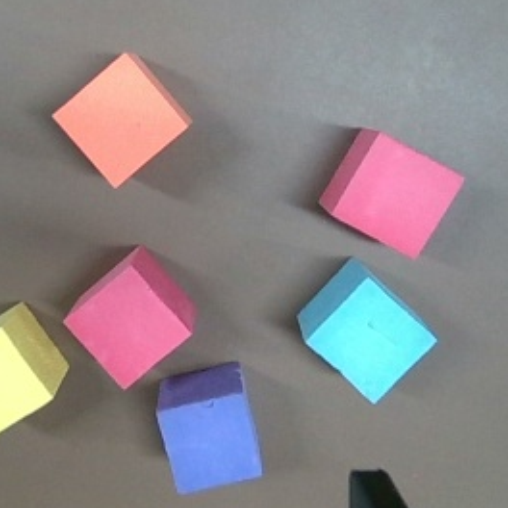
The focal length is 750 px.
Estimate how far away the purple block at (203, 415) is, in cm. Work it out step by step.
True size ≈ 7.7 cm
Edges: (194, 372), (220, 485)
Size in the image = √((220 − 194)² + (485 − 372)²) = 116 px
Distance = focal length × true size ÷ size in the image = 750 × 7.7 ÷ 116 = 49.8 cm
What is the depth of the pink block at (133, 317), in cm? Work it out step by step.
True size ≈ 6.3 cm
Edges: (100, 281), (166, 354)
Size in the image = √((166 − 100)² + (354 − 281)²) = 98 px
Distance = focal length × true size ÷ size in the image = 750 × 6.3 ÷ 98 = 48.2 cm
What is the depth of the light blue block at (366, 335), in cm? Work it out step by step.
True size ≈ 7.4 cm
Edges: (322, 290), (403, 372)
Size in the image = √((403 − 322)² + (372 − 290)²) = 115 px
Distance = focal length × true size ÷ size in the image = 750 × 7.4 ÷ 115 = 48.3 cm
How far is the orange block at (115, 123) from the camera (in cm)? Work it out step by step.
True size ≈ 6.2 cm
Edges: (82, 152), (161, 85)
Size in the image = √((161 − 82)² + (152 − 85)²) = 104 px
Distance = focal length × true size ÷ size in the image = 750 × 6.2 ÷ 104 = 44.7 cm
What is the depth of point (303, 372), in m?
0.534
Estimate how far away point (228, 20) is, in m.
0.497
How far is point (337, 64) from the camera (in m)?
0.498
